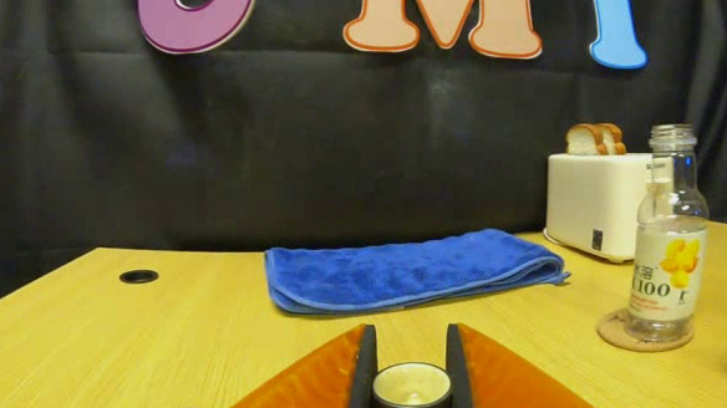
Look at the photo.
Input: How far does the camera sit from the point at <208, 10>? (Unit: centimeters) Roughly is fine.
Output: I'd say 49 cm.
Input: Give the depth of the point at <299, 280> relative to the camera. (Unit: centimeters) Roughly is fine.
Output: Approximately 42 cm.
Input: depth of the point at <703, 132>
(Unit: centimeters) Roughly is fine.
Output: About 57 cm from the camera.
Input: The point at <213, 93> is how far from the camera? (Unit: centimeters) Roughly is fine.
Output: The camera is 55 cm from the point at <213, 93>.
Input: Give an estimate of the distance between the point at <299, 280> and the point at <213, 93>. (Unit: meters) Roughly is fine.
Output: About 0.34 m, straight-line.
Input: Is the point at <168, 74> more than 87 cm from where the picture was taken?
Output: No
